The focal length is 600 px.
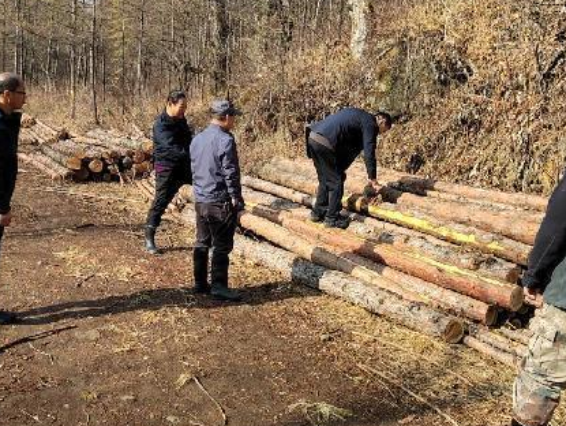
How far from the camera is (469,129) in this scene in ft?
34.7

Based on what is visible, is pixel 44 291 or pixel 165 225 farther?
pixel 165 225

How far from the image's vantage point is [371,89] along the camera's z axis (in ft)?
40.2

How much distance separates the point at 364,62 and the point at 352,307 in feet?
24.8

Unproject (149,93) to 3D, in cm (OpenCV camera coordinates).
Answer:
(-447, -399, 1942)

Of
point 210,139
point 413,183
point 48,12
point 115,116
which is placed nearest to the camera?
point 210,139

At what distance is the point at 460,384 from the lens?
5150mm

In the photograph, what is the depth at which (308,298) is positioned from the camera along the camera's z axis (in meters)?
6.76

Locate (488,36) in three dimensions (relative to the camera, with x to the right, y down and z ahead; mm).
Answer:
(3996, -3454, 11683)

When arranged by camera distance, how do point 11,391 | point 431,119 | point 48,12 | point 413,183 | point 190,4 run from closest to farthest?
1. point 11,391
2. point 413,183
3. point 431,119
4. point 190,4
5. point 48,12

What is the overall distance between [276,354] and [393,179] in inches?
183

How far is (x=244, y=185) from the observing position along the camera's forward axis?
1086 cm

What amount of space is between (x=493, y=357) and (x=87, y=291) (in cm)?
404

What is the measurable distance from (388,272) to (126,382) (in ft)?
10.6

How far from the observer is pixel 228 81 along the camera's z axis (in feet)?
51.2

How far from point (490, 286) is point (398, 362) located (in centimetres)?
132

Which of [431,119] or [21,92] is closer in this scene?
[21,92]

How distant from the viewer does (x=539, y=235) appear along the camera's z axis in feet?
11.9

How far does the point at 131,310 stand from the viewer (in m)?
6.00

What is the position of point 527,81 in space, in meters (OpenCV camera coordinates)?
(4.18, -2.28, 10.43)

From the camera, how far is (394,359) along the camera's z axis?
5.49 metres

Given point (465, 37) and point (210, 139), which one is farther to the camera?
point (465, 37)

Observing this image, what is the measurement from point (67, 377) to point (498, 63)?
9425mm
